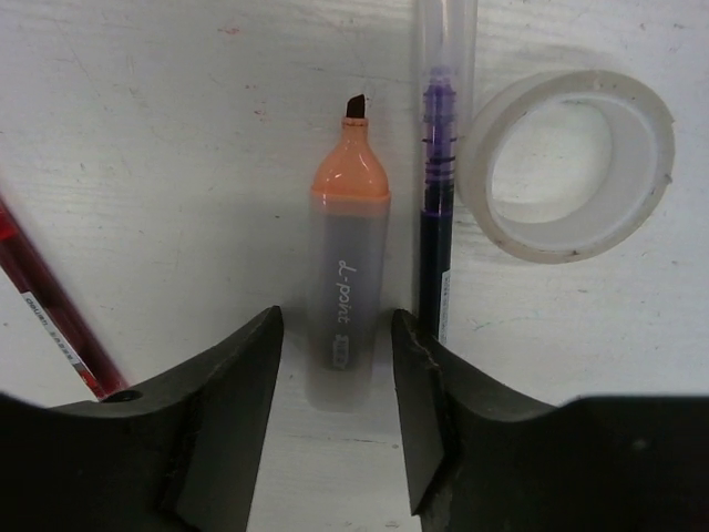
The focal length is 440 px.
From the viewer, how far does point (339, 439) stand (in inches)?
6.85

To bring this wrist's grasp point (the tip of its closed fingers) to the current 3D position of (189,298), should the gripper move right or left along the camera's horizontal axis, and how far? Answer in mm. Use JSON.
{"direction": "left", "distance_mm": 50}

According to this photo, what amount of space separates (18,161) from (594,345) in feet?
0.65

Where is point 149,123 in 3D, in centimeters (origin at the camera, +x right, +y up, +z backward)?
(-6.0, 4.3, -12.5)

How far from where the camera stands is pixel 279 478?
184 millimetres

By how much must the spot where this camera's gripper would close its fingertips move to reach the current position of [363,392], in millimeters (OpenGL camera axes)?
(10, -26, -6)

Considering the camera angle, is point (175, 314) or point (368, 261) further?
point (175, 314)

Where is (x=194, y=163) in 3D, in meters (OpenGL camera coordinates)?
(-0.048, 0.033, -0.130)

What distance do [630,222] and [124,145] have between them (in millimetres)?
145

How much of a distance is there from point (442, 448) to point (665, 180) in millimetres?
92

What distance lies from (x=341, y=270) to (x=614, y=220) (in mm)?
77

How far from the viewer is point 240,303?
0.489 feet

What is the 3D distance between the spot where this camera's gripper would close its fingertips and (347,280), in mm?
24

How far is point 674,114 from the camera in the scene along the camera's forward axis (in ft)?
0.39

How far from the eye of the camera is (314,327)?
0.464 ft

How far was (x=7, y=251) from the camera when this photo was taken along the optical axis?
137mm

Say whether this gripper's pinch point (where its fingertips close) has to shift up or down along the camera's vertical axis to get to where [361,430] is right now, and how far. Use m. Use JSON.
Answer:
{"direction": "down", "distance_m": 0.046}

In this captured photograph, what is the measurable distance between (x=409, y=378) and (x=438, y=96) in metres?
0.08

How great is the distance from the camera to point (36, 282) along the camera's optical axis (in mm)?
143

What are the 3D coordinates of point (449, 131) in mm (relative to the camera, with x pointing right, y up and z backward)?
(26, 39, -120)

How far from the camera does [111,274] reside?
14.6 cm

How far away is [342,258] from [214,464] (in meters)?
0.07

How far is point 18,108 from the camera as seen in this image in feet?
0.41

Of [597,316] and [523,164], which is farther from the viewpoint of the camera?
[597,316]
